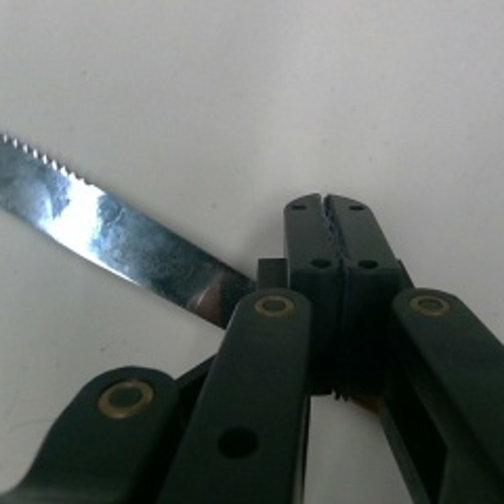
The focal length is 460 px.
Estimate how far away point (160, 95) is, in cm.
10.6
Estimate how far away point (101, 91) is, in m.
0.105
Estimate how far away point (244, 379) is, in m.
0.060
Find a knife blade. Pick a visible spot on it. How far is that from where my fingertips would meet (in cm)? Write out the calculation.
Where the fingertips would meet: at (332, 260), depth ≈ 11.2 cm
Knife blade: at (66, 217), depth ≈ 10.6 cm
Ahead = object depth - fingertip depth = 10.6 - 11.2 = -0.6 cm
Right of the fingertips ≈ -6.2 cm
Down from the fingertips ≈ -1.0 cm
Straight-line distance = √(ahead² + right² + down²) = √((-0.6)² + (-6.2)² + (-1.0)²) = 6.3 cm
